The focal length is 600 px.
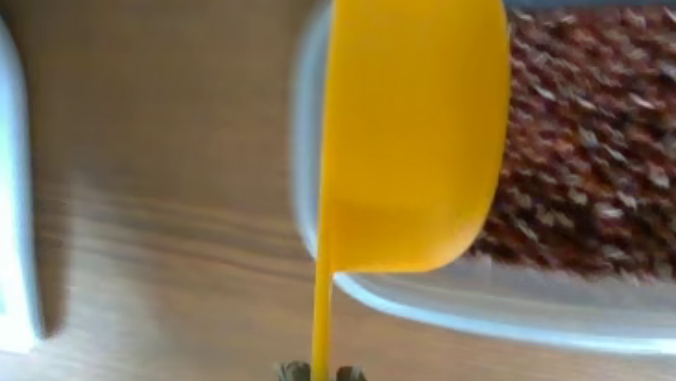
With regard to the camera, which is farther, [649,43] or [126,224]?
[126,224]

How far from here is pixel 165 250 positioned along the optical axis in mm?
320

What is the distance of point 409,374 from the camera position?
0.281 metres

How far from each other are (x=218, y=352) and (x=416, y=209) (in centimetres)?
24.3

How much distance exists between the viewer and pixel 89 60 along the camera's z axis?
32.2 centimetres

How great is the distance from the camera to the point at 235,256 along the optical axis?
0.305 m

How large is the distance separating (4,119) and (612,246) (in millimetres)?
304

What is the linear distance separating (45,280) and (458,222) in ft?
1.050

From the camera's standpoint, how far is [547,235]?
212 millimetres

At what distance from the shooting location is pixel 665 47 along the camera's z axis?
188mm

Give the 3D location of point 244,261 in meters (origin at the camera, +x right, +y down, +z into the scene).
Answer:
(-0.047, 0.036, 0.304)

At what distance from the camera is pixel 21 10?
33.4 cm

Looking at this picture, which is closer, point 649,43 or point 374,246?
point 374,246

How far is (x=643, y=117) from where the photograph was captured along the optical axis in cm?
19.5

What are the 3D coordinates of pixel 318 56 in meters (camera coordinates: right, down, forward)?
(-0.007, -0.045, 0.202)

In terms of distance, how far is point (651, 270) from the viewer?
0.655 feet

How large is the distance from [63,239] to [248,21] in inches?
6.68

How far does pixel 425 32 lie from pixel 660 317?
13.1 centimetres

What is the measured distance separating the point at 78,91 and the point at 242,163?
0.109 metres

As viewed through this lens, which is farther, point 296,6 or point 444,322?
point 296,6

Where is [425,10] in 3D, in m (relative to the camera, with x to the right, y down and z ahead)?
(0.015, -0.031, 0.101)

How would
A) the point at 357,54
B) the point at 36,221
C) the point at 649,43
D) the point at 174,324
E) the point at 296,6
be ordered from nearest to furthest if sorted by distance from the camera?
the point at 357,54, the point at 649,43, the point at 296,6, the point at 174,324, the point at 36,221

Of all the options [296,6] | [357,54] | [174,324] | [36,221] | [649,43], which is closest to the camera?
[357,54]
